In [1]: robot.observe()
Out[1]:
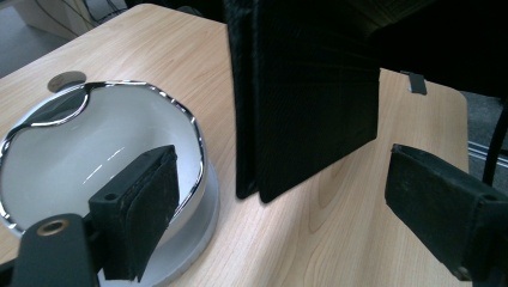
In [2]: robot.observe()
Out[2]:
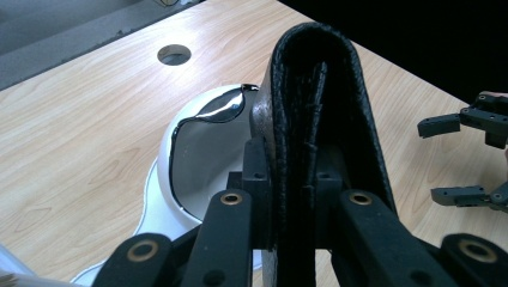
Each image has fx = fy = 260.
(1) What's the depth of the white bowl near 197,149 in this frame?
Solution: The distance between the lens and the white bowl near 197,149 is 9.1 in.
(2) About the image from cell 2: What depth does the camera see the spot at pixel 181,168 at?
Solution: Along the camera's viewing axis, the spot at pixel 181,168 is 8.0 in out.
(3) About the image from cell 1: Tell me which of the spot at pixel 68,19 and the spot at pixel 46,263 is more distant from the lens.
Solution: Depth comparison of the spot at pixel 68,19 and the spot at pixel 46,263: the farther is the spot at pixel 68,19.
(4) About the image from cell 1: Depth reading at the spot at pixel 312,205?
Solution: The depth of the spot at pixel 312,205 is 10.1 in.
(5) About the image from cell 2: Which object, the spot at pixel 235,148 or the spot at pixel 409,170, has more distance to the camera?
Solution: When the spot at pixel 235,148 and the spot at pixel 409,170 are compared by camera distance, the farther is the spot at pixel 409,170.
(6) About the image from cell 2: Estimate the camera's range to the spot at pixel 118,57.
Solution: The range from the camera to the spot at pixel 118,57 is 14.7 in.
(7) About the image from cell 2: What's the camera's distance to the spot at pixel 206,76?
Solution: Relative to the camera, the spot at pixel 206,76 sits at a depth of 14.6 in.
